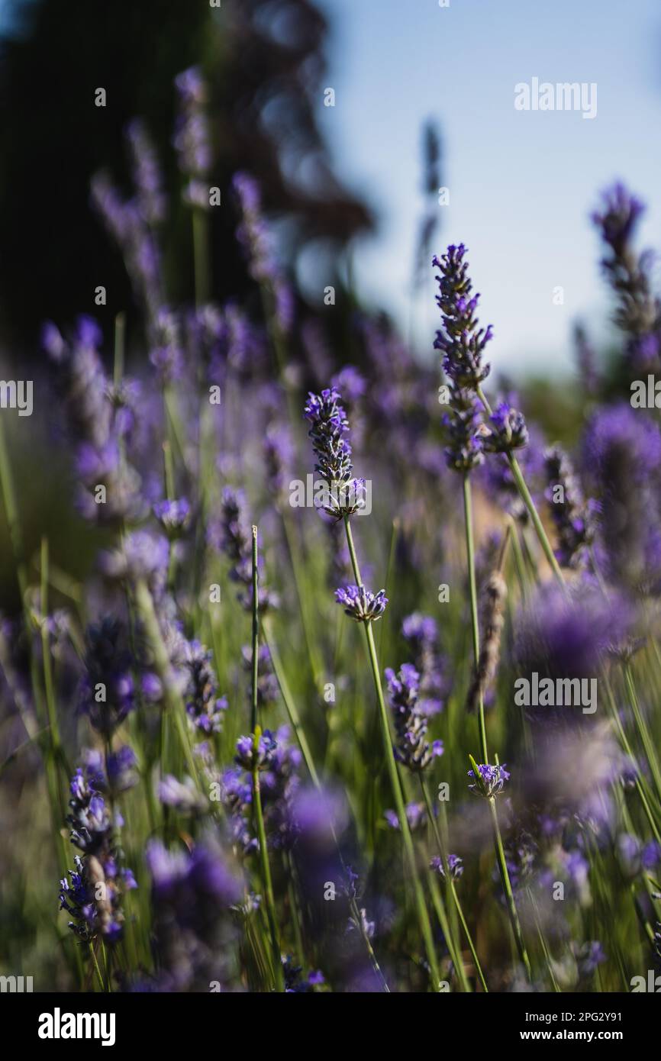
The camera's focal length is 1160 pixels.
object width the purple flower spike seen at (459,321): 2.0 centimetres.
the purple flower spike seen at (459,321) span: 5.4 centimetres.
depth of the purple flower spike seen at (459,321): 42.9 centimetres.
